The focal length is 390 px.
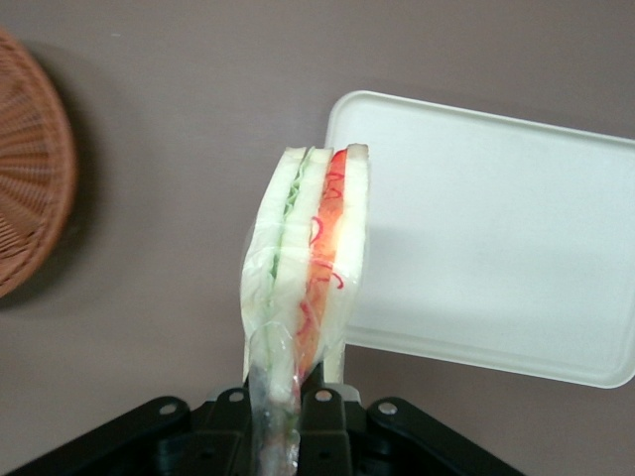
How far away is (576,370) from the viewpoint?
0.425 metres

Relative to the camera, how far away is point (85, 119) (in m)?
0.406

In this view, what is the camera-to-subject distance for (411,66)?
1.310 ft

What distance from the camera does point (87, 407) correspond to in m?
0.434

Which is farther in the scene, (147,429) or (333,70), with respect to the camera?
(333,70)

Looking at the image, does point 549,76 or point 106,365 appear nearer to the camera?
point 549,76

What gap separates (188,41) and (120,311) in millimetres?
300

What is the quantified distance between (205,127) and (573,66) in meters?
0.390

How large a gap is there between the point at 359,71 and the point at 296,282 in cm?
32.6

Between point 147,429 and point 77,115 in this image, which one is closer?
point 147,429

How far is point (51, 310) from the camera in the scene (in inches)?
16.70

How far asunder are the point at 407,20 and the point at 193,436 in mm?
428

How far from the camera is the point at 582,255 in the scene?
414 mm

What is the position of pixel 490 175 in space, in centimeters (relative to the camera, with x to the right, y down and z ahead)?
(18.1, -7.2, 40.7)

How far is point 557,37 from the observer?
396 millimetres

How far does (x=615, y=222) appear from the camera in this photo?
0.410 m

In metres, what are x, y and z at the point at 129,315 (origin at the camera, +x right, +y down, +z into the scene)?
(-0.211, 0.081, 0.425)

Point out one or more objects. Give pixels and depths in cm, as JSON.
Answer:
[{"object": "sandwich", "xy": [309, 260], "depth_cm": 14.8}]
